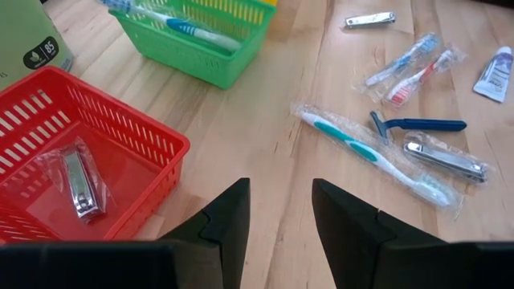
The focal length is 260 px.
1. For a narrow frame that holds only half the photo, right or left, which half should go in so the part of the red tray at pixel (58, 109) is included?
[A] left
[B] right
[A] left
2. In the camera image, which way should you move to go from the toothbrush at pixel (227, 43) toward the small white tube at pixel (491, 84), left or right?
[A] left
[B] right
[B] right
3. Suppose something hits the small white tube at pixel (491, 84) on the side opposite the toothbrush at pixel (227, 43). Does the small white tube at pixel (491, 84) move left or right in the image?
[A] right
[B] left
[B] left
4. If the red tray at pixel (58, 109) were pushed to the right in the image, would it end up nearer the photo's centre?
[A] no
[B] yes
[B] yes
